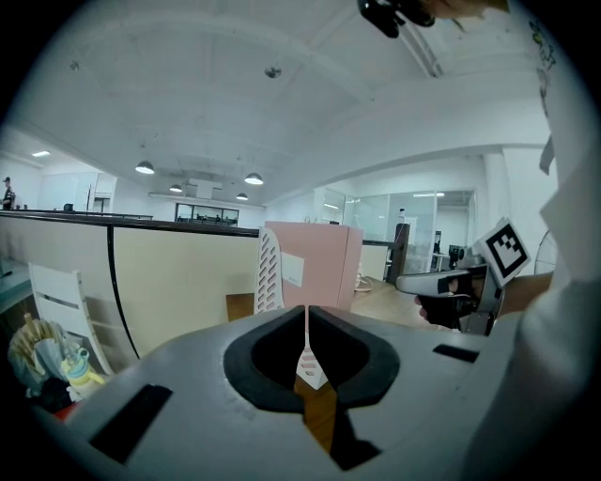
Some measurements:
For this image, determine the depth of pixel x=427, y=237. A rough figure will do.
9 feet

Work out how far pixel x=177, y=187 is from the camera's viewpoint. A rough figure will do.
15 feet

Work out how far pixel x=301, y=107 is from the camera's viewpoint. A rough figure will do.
8 feet

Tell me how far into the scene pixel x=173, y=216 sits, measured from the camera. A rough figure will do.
16 feet

